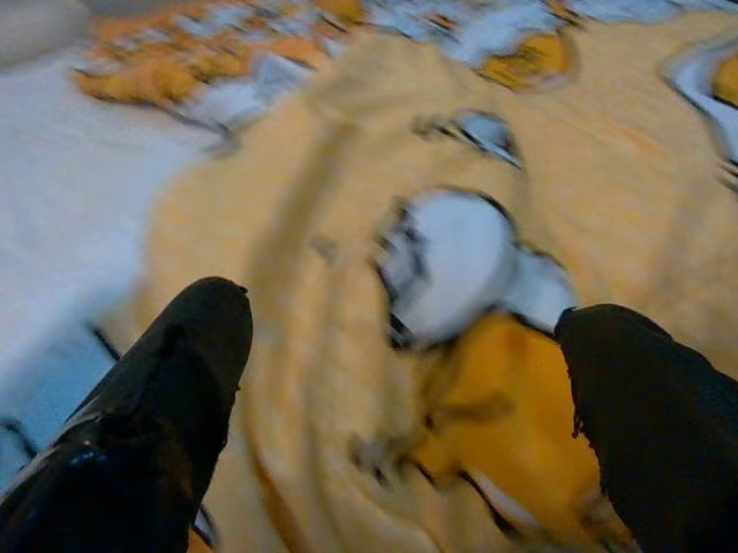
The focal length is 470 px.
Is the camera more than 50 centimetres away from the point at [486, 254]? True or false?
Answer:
False
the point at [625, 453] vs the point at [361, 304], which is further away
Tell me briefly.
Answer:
The point at [361, 304].
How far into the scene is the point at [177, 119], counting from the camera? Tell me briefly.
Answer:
Somewhere near 67.1 centimetres.
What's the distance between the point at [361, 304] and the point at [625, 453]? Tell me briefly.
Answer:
Roughly 23.2 centimetres in a straight line.
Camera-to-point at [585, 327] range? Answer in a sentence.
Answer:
It's about 9.5 centimetres away.
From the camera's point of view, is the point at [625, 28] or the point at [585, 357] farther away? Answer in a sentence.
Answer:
The farther one is the point at [625, 28].
